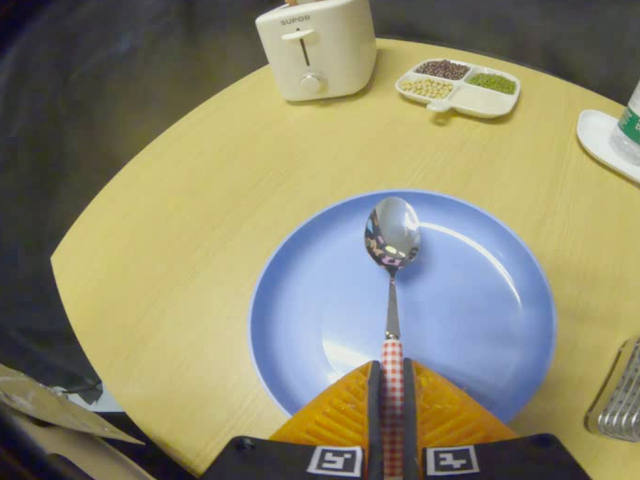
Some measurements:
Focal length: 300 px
From this vantage point, how far off is pixel (245,322) (metres)? Reply in plain English.
Measured from the camera, pixel (245,322) is 0.240 m away.
Camera distance of the spoon located at (391,248) (metres)? Reply in plain English.
Measured from the camera, the spoon located at (391,248) is 0.197 m away.
So how far away from us is the blue plate located at (483,308) in this picture (metres)? Reply in plain English.
Relative to the camera, the blue plate located at (483,308) sits at a depth of 0.183 m.
For this image, is pixel (145,285) less than 0.51 m away from the camera?
yes
